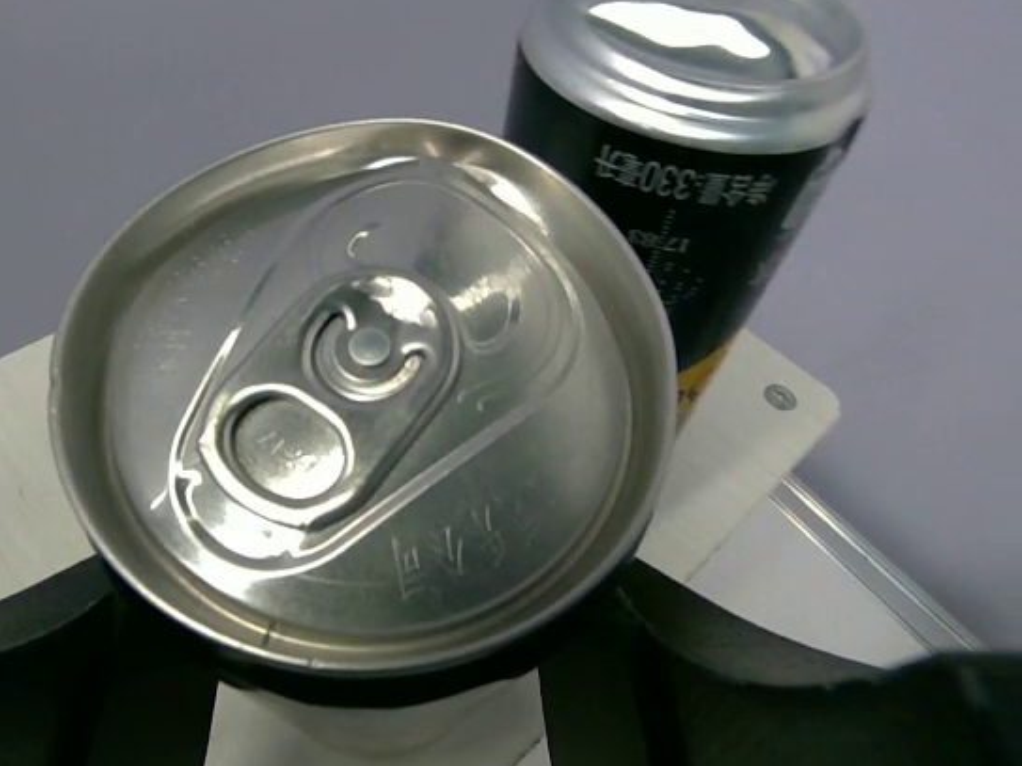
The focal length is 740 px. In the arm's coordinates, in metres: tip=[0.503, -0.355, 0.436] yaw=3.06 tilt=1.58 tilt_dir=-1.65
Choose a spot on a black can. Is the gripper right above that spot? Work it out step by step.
Black can: at (366, 392)
Spot straight below the gripper: (387, 502)
Offset right in the image ≈ -0.007 m
Offset up in the image ≈ -0.015 m, after correcting for the viewing angle (in raw pixels, the point is above the landing spot)
Image right, in the arm's axes = (cos(yaw), sin(yaw)) = (cos(3.06), sin(3.06)) = (-0.997, 0.082)
Image up, in the arm's axes = (-sin(yaw), cos(yaw)) = (-0.082, -0.997)
Move = offset right × image right + offset up × image up = -0.007 × (-0.997, 0.082) + (-0.015) × (-0.082, -0.997) = (0.008, 0.014) m
Target = tip + move = (0.503, -0.355) + (0.008, 0.014) = (0.511, -0.341) m
Length of the move = √(0.008² + 0.014²) = 0.016 m
Lined up (within 0.02 m)? 0.016 < 0.02, so yes
